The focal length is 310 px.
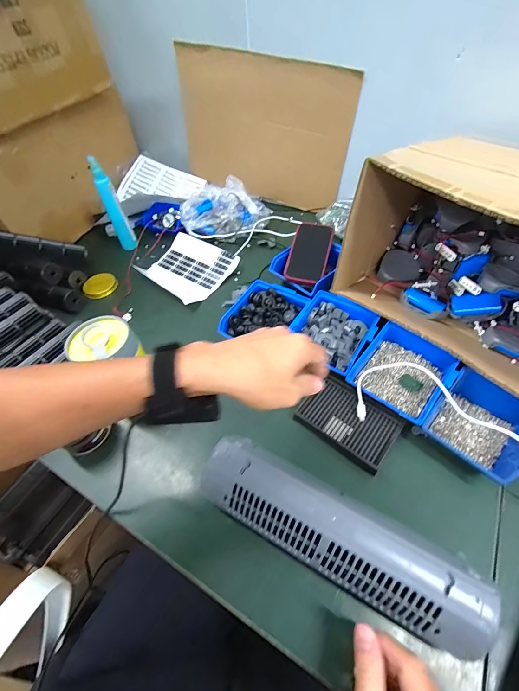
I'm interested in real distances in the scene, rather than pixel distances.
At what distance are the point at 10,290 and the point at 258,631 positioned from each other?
2.277 feet

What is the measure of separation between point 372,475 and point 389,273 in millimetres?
384

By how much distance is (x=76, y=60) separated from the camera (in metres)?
0.684

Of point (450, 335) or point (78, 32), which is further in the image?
point (78, 32)

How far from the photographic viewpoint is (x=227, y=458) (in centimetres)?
36.9

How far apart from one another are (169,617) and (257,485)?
301 mm

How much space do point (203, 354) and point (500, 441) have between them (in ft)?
1.425

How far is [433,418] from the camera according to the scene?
454 millimetres

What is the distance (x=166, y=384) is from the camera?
9.92 inches

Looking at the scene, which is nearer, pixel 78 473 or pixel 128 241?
pixel 78 473

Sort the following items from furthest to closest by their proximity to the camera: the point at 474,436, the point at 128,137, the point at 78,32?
the point at 128,137
the point at 78,32
the point at 474,436

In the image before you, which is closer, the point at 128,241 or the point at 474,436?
the point at 474,436

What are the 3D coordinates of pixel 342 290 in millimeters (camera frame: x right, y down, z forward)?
(149, -100, 557)

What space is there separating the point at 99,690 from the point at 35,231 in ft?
2.945

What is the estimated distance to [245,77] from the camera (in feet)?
2.320

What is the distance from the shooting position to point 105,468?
1.515ft

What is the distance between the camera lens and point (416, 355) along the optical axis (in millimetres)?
502

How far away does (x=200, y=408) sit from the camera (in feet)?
0.982

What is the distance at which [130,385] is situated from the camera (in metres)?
0.240

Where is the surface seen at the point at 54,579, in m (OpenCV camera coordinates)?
(-0.308, 0.351, 0.465)

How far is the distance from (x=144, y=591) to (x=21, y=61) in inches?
38.58

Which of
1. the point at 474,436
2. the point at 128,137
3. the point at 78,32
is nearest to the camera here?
the point at 474,436

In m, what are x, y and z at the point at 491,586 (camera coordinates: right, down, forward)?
(0.215, 0.224, 0.288)
